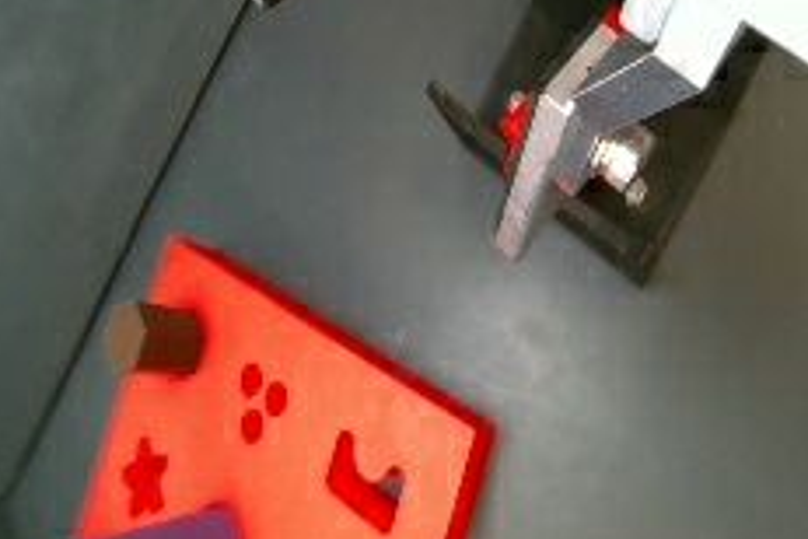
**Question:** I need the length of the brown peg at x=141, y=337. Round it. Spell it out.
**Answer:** six centimetres

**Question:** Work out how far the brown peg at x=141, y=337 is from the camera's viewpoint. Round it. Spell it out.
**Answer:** thirty-one centimetres

